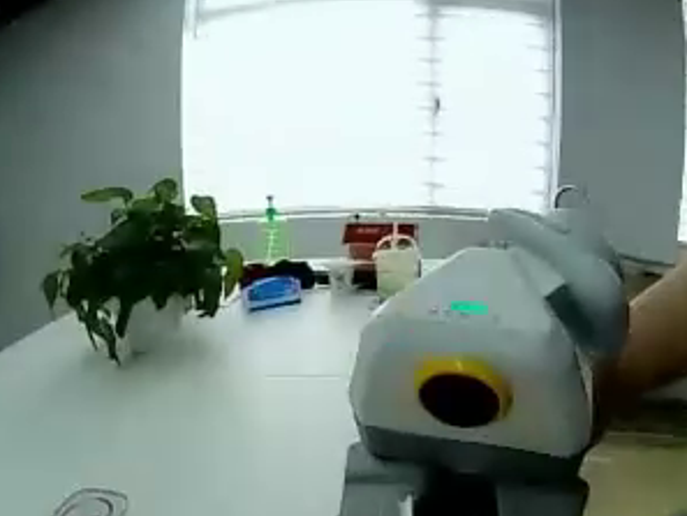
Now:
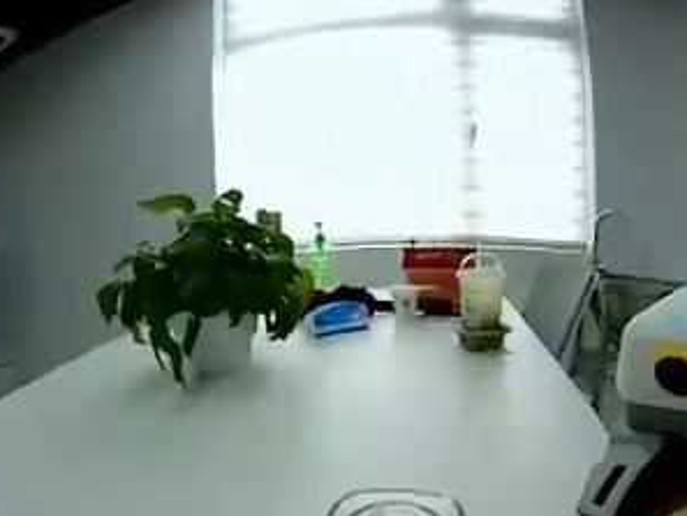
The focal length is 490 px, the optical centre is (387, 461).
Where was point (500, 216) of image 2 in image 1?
[460, 188]
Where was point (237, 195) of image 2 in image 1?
[172, 183]
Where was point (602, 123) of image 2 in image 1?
[570, 99]
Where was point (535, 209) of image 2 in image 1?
[496, 181]
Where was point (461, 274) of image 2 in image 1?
[378, 254]
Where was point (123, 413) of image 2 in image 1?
[63, 389]
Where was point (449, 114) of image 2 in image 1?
[414, 87]
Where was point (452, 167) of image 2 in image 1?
[413, 139]
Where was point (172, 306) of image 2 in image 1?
[105, 292]
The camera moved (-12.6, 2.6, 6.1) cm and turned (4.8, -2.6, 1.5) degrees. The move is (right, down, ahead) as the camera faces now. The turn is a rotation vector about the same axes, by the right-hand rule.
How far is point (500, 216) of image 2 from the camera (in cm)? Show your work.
Same point in image 1: (460, 188)
Lens distortion: too large to triangulate
Estimated depth: about 206.1 cm
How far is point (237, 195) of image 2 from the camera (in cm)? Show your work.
Same point in image 1: (172, 183)
Lens distortion: too large to triangulate
Estimated depth: about 81.4 cm
